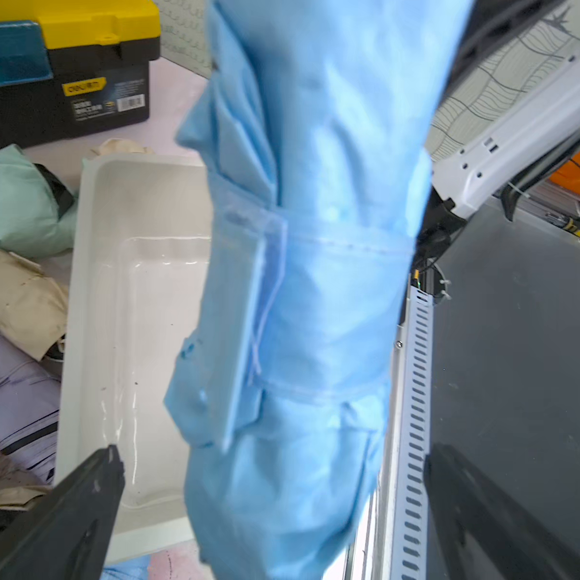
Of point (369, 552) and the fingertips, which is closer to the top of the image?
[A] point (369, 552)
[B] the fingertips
[B] the fingertips

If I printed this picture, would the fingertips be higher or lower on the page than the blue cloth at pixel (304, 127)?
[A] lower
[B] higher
[A] lower

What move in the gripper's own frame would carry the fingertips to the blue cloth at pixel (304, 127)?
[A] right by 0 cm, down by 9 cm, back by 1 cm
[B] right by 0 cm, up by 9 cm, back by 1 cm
[B] right by 0 cm, up by 9 cm, back by 1 cm

